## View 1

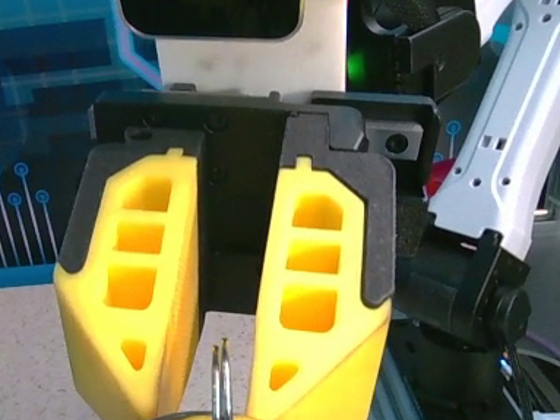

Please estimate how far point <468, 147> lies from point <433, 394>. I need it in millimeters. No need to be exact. 191
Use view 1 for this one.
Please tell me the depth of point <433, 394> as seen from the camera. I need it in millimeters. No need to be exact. 452
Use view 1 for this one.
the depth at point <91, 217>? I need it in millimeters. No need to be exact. 119
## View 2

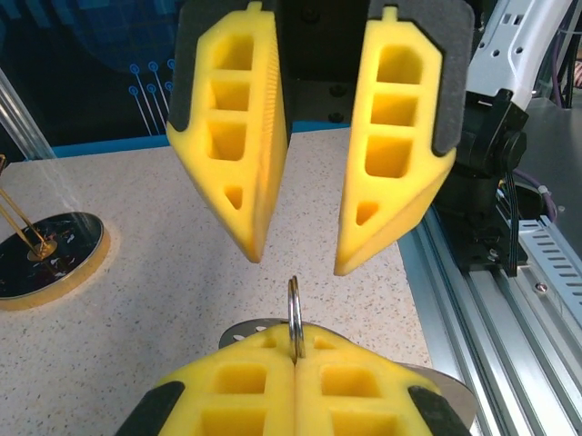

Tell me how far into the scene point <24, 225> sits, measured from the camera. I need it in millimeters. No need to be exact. 534
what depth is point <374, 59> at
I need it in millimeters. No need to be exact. 87
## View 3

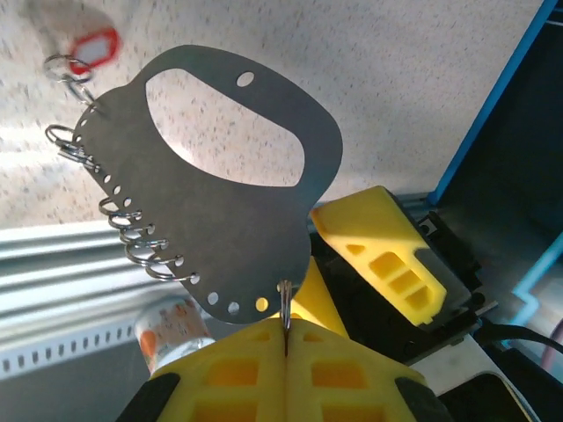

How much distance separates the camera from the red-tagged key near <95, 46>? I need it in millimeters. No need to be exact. 223
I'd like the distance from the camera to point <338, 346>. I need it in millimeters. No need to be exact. 73
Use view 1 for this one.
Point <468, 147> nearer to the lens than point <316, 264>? no
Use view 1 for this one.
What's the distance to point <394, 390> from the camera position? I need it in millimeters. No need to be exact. 485
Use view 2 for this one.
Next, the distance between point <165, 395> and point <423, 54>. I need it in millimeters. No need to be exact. 93
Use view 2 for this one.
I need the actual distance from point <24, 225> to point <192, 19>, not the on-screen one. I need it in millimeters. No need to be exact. 585
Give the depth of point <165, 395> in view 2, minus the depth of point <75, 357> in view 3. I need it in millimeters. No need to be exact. -307
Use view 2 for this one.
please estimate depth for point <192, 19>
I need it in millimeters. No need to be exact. 94
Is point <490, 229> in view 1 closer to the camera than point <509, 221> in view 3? yes
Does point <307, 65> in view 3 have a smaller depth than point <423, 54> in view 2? no
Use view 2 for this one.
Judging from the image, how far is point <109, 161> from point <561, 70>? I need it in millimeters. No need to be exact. 819
